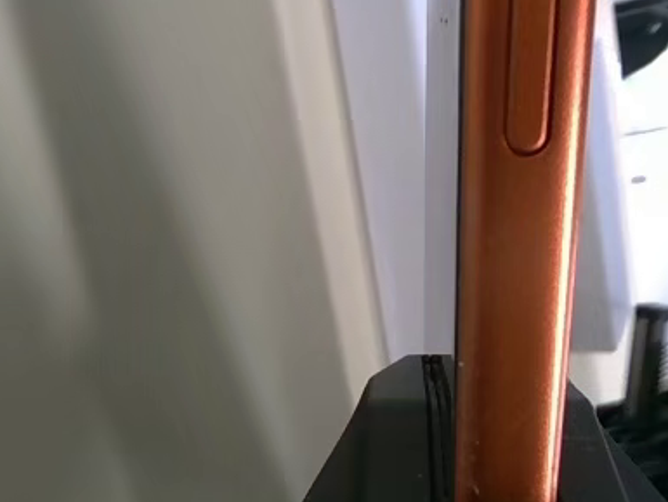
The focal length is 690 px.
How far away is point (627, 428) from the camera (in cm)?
25.6

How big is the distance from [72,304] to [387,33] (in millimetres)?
120

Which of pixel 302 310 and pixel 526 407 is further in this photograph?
pixel 302 310

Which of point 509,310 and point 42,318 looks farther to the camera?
point 42,318

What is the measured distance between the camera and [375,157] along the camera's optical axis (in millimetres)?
197

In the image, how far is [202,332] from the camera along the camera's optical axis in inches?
5.01

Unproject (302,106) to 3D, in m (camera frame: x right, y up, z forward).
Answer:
(-0.007, 0.036, 0.175)

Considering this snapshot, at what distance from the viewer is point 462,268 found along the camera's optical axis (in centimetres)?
6.1

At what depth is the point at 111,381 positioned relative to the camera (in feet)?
0.352

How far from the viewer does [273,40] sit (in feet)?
0.547

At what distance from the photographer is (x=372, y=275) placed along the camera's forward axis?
0.201 meters

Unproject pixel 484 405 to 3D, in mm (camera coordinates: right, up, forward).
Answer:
(13, -14, 58)

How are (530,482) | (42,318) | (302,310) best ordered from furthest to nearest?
(302,310) → (42,318) → (530,482)

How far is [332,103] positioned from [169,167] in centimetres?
7.3

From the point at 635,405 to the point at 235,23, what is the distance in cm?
20.7

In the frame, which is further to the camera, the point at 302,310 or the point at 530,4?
the point at 302,310

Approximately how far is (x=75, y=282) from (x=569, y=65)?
78mm

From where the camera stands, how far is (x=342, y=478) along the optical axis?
68mm

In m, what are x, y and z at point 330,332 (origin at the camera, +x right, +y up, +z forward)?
(-0.001, -0.021, 0.173)

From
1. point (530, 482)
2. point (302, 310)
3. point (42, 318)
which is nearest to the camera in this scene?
point (530, 482)

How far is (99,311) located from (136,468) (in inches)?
0.99

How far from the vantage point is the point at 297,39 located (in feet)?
0.579
